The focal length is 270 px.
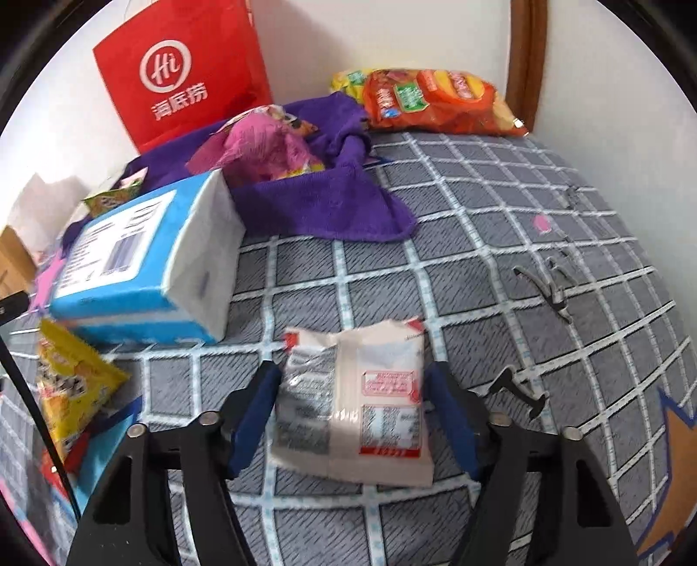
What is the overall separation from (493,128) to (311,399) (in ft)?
1.092

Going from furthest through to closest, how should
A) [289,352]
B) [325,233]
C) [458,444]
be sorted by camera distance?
[325,233] > [289,352] > [458,444]

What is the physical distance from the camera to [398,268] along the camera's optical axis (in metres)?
0.149

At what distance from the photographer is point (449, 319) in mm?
128

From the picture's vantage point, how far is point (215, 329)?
127mm

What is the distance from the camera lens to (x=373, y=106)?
0.764 ft

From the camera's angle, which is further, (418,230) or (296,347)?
(418,230)

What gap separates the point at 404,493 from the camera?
0.276 ft

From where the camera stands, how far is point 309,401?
0.333 ft

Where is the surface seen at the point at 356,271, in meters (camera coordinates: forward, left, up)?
(0.152, -0.002, 0.014)

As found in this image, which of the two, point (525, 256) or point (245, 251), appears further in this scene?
point (245, 251)

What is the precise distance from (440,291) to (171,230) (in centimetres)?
14.0

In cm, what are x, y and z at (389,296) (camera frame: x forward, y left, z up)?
(14.0, -1.9, 0.0)

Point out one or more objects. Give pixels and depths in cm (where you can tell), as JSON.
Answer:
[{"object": "blue tissue pack", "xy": [143, 265], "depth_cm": 9.5}, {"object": "purple towel", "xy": [331, 204], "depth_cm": 15.6}, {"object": "white snack packet", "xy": [355, 405], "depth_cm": 9.8}, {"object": "red paper bag", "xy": [183, 74]}, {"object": "orange chip bag", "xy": [440, 102], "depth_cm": 22.7}, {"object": "checked bedspread", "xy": [500, 244], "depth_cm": 15.1}]

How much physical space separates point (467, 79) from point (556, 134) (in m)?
0.260

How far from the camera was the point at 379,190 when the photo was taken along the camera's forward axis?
169 mm

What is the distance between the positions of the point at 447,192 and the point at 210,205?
162 mm

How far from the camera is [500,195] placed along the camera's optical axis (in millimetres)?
181
